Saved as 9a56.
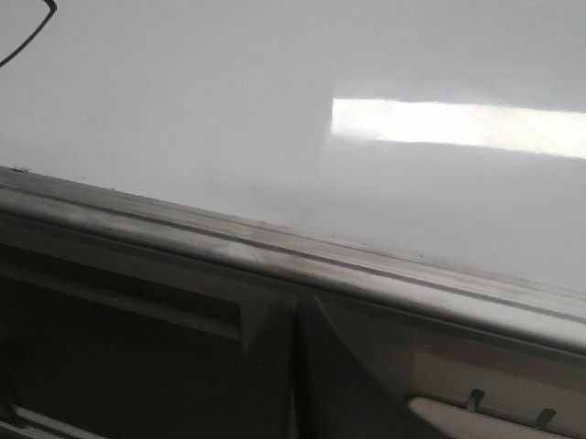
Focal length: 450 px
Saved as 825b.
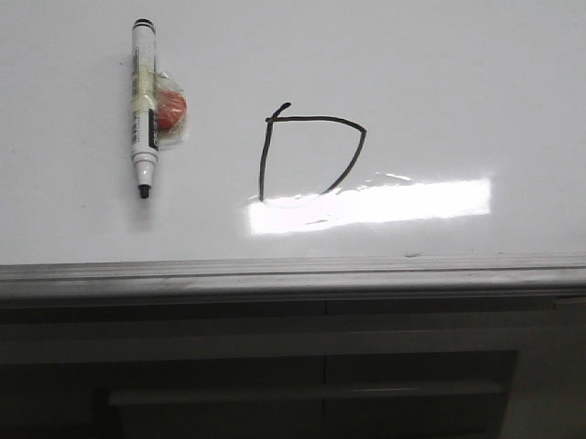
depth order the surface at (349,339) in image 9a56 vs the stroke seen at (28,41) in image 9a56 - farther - the stroke seen at (28,41) in image 9a56
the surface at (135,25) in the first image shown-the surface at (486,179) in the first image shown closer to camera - the surface at (486,179) in the first image shown
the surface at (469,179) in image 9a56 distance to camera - 18.9 centimeters
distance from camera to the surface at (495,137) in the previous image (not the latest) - 19.1 centimeters
